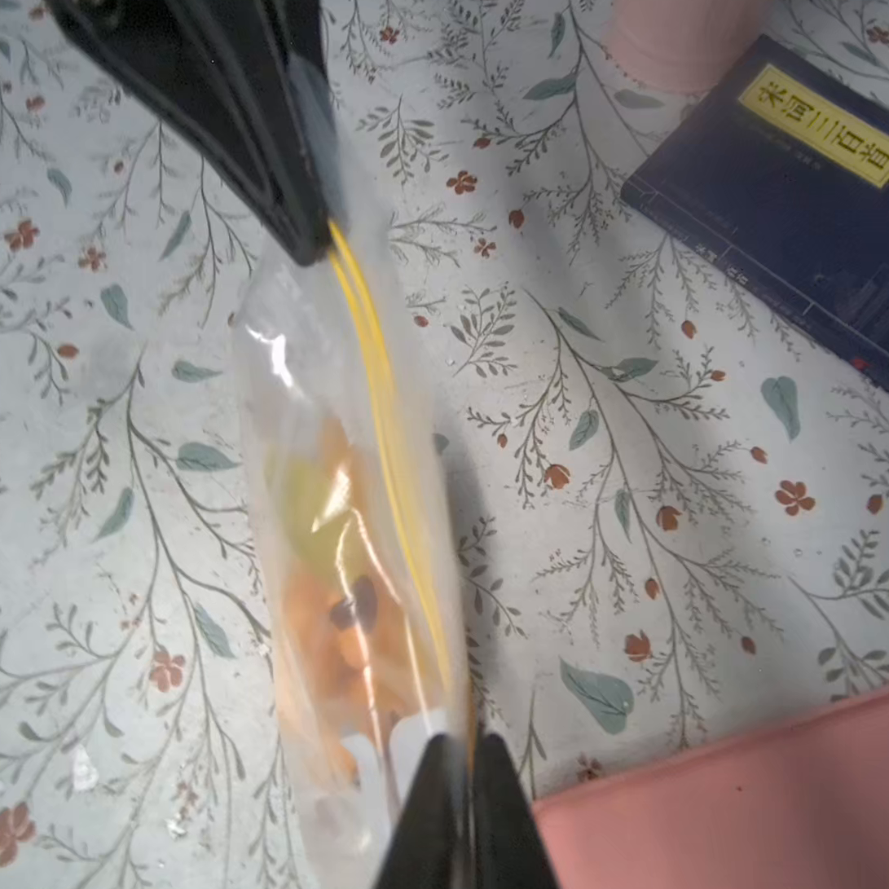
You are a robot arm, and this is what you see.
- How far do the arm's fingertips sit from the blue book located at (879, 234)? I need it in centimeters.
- The fingertips are 31.7cm from the blue book located at (879, 234).
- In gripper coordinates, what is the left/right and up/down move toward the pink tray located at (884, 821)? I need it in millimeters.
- To line the gripper up with the pink tray located at (884, 821) in its own frame, it should move 154mm to the right and 119mm down.
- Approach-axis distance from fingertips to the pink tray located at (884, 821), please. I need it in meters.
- It's 0.065m.
